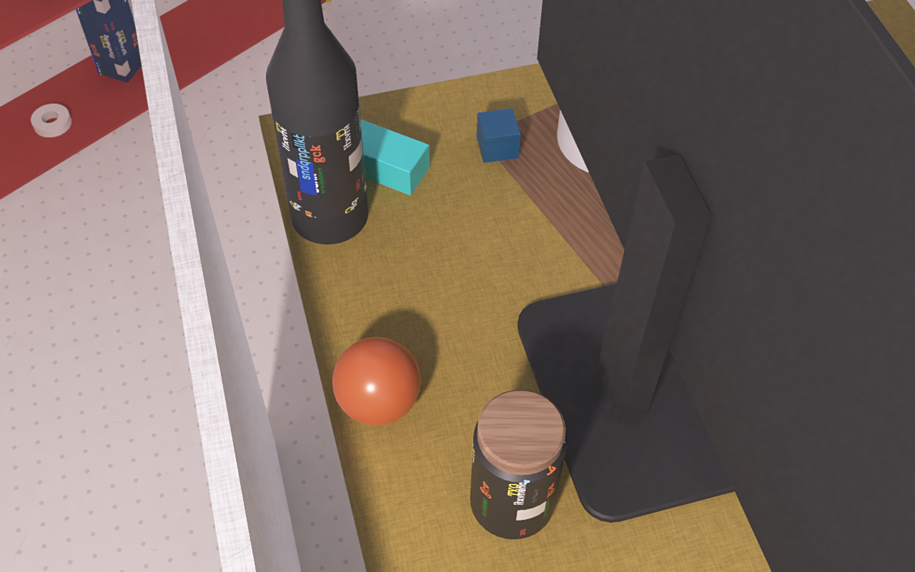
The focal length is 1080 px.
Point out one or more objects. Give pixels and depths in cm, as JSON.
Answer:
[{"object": "monitor", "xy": [742, 271], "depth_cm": 68.1}, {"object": "ball", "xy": [376, 381], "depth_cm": 87.5}]

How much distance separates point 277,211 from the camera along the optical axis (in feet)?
6.571

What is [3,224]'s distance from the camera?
77.81 inches

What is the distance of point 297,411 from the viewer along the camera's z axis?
1.762 meters

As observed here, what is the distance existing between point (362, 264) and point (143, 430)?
0.860 m

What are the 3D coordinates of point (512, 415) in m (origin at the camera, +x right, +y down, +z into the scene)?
(0.040, 0.094, 0.788)

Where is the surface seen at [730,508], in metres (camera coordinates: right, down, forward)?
(0.224, 0.183, 0.889)

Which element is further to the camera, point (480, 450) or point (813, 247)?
point (480, 450)

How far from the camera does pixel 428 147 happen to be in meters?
1.072

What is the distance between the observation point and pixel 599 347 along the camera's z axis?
0.965m

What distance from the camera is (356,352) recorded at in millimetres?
889

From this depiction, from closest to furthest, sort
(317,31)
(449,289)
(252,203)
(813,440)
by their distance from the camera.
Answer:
(813,440) → (317,31) → (449,289) → (252,203)

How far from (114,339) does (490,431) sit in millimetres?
1219

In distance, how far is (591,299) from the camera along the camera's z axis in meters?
0.995

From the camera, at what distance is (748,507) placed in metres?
0.755

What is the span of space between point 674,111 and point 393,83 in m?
1.521

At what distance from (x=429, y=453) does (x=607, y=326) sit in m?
0.184

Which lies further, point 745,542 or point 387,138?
point 387,138
